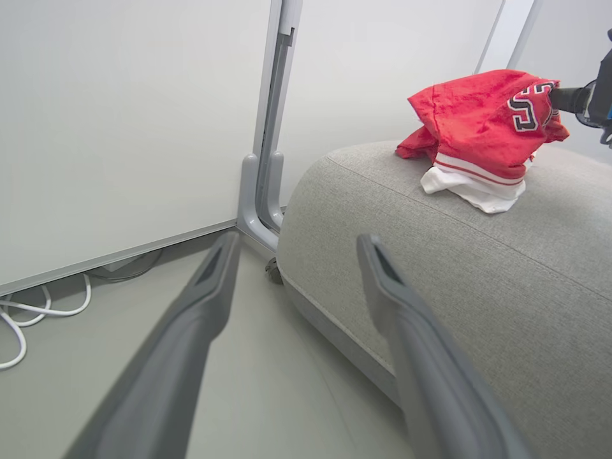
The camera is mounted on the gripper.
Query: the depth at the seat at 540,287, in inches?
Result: 11.2 in
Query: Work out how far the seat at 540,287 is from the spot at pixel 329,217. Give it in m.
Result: 0.253 m
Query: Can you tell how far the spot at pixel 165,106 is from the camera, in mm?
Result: 510 mm
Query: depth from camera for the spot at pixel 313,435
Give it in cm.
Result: 44.8 cm
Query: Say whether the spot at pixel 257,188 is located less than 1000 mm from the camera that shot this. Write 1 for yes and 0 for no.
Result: 1
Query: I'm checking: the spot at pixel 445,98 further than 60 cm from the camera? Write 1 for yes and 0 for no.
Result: 0
